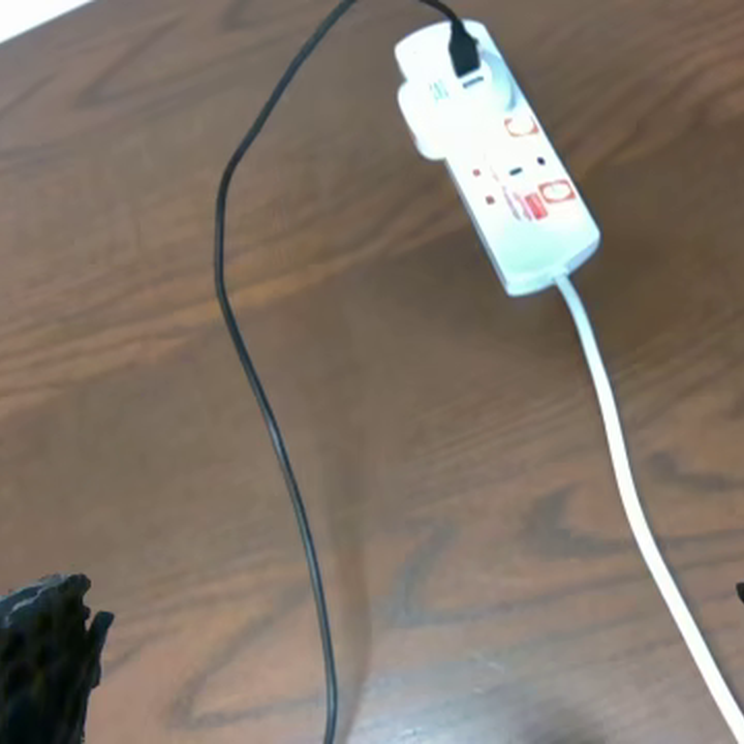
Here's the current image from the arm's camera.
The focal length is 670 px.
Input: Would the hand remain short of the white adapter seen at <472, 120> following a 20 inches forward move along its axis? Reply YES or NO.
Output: NO
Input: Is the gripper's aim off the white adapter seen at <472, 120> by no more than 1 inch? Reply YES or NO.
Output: NO
